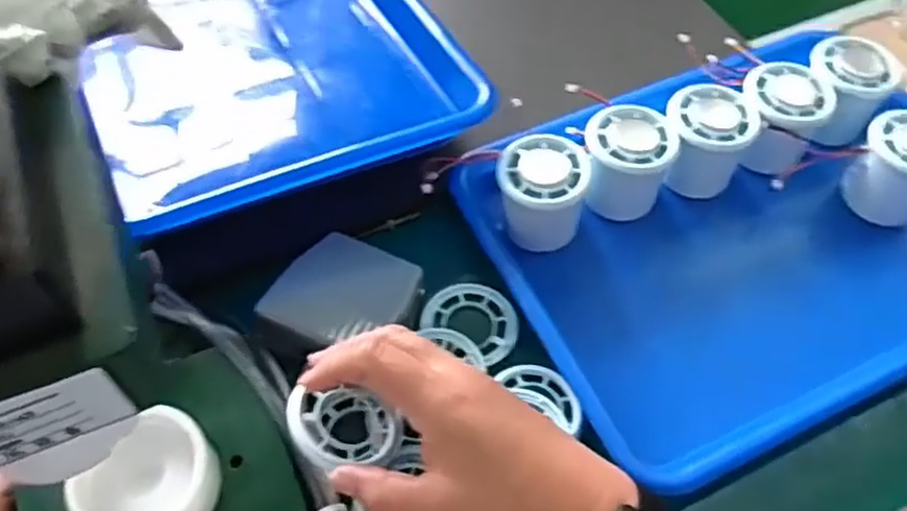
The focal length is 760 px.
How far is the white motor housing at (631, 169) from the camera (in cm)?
50.6
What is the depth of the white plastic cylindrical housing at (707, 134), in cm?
51.6
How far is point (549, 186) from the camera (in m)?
0.460
